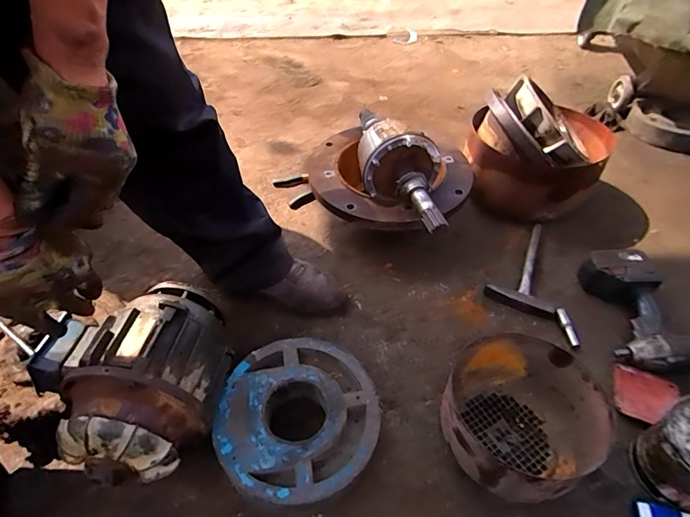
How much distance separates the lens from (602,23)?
1.458m

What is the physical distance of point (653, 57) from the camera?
121.6 centimetres

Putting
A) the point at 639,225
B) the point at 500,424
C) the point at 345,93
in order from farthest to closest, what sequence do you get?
1. the point at 345,93
2. the point at 639,225
3. the point at 500,424

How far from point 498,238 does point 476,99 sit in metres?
0.772

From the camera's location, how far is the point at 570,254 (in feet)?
2.946

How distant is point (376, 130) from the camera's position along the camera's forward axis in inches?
34.42

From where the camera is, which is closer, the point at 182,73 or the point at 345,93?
the point at 182,73

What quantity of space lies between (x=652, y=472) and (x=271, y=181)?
96.6 centimetres

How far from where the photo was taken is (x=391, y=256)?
93.5 cm

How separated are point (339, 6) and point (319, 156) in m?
1.709

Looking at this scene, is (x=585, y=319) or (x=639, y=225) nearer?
(x=585, y=319)

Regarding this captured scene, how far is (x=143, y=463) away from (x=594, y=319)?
0.778 metres

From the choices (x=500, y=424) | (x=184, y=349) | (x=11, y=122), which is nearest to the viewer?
(x=184, y=349)

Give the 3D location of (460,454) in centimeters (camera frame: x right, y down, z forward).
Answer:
(15.9, 27.2, 56.8)

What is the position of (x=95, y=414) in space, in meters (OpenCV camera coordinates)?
(-0.298, 0.186, 0.478)

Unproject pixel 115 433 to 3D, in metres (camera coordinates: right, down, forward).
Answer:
(-0.275, 0.210, 0.481)

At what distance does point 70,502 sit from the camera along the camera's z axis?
1.880ft

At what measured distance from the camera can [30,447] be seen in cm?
62.0

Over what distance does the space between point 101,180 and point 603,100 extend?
5.169 ft

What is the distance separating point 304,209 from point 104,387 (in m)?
0.636

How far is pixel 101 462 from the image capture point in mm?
488

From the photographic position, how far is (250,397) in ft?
1.997

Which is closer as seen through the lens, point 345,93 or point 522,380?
point 522,380
